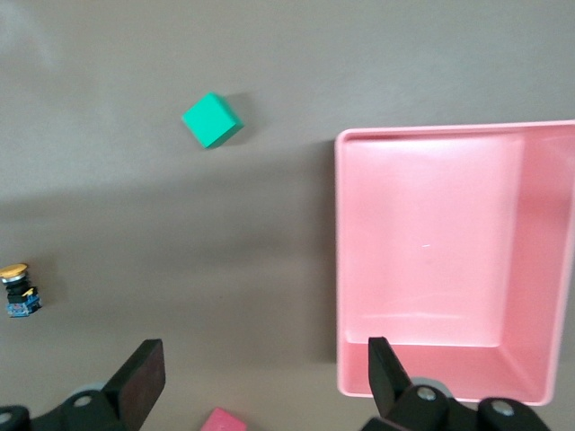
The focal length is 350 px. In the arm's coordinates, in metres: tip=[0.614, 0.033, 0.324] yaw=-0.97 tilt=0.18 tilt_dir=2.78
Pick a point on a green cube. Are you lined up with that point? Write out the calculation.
Green cube: pixel (210, 118)
Spot straight below the gripper: (313, 209)
Gap right in the image ≈ -0.119 m
Gap up in the image ≈ 0.119 m
Image right, in the arm's axes = (cos(yaw), sin(yaw)) = (cos(-0.97), sin(-0.97)) = (0.565, -0.825)
Image up, in the arm's axes = (-sin(yaw), cos(yaw)) = (0.825, 0.565)
Move = gap right * image right + gap up * image up = -0.119 * (0.565, -0.825) + 0.119 * (0.825, 0.565) = (0.031, 0.165) m
Target = tip + move = (0.614, 0.033) + (0.031, 0.165) = (0.645, 0.198) m
Distance to move = sqrt(0.031^2 + 0.165^2) = 0.168 m
Lined up (within 0.02 m)? 0.168 >= 0.02, so no
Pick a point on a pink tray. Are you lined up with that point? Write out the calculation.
Pink tray: pixel (455, 213)
Spot straight below the gripper: (313, 209)
Gap right in the image ≈ 0.188 m
Gap up in the image ≈ -0.004 m
Image right, in the arm's axes = (cos(yaw), sin(yaw)) = (cos(-0.97), sin(-0.97)) = (0.565, -0.825)
Image up, in the arm's axes = (-sin(yaw), cos(yaw)) = (0.825, 0.565)
Move = gap right * image right + gap up * image up = 0.188 * (0.565, -0.825) + (-0.004) * (0.825, 0.565) = (0.103, -0.157) m
Target = tip + move = (0.614, 0.033) + (0.103, -0.157) = (0.717, -0.124) m
Distance to move = sqrt(0.103^2 + (-0.157)^2) = 0.188 m
Lined up (within 0.02 m)? 0.188 >= 0.02, so no
